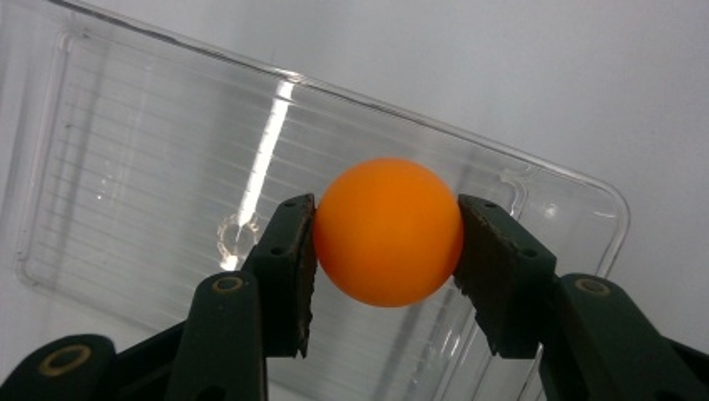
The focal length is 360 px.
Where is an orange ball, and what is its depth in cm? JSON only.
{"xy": [387, 231], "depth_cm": 7.7}
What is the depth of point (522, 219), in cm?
17.7
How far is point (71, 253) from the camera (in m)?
0.21
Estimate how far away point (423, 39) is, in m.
0.17
